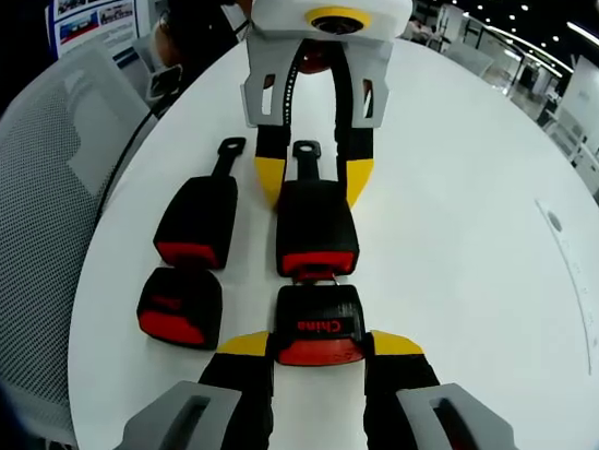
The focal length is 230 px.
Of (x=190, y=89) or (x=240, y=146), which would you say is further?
(x=190, y=89)

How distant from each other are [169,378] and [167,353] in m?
0.018

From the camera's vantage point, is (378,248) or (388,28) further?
(378,248)

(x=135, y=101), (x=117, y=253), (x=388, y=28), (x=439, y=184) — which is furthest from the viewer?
(x=135, y=101)

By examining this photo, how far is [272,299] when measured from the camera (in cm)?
15.0

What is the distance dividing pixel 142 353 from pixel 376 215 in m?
0.220

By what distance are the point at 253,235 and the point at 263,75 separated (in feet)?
0.379

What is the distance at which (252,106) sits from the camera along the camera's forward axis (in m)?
0.131

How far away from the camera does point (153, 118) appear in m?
0.293

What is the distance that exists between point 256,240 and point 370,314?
9.9cm

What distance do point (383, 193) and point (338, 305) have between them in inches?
5.06

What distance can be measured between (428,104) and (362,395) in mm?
466

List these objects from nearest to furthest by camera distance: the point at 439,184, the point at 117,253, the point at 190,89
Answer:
1. the point at 117,253
2. the point at 439,184
3. the point at 190,89

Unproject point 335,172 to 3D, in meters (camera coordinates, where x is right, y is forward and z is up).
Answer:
(0.035, 0.222, 0.052)

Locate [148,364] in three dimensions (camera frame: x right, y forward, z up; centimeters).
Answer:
(-10.8, 11.6, -9.8)

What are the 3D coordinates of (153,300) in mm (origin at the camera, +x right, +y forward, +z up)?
(-88, 114, -46)

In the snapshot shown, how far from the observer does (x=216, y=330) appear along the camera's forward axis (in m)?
0.125

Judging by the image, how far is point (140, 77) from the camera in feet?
4.212

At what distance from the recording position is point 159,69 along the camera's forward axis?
1.338m

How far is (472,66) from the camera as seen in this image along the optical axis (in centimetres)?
74.4

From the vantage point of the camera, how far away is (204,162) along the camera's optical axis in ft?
0.750

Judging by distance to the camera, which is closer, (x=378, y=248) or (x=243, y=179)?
(x=378, y=248)

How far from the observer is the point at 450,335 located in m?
0.131
